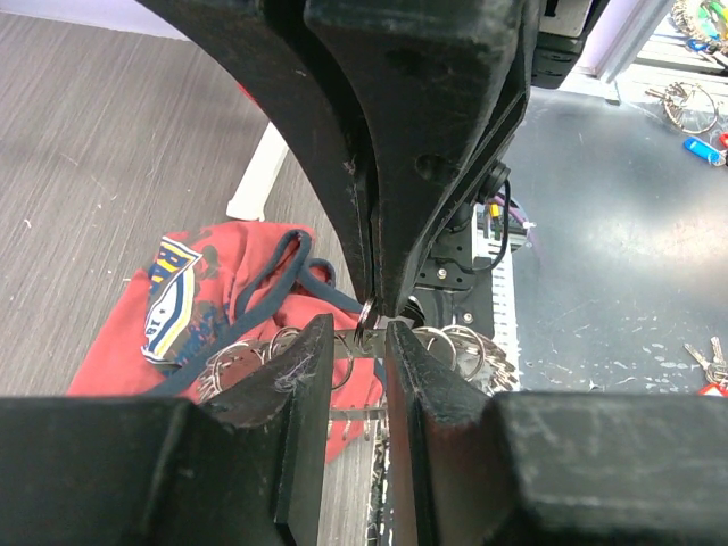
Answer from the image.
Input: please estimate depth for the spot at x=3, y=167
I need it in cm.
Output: 50.1 cm.
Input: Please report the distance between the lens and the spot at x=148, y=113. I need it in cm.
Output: 55.7 cm.
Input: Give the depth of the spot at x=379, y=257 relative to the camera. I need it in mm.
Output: 121 mm.
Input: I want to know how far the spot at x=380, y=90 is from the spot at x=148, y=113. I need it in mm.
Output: 594 mm.
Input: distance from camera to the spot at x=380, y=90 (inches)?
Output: 2.4 in.
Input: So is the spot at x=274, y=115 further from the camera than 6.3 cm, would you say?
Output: Yes.
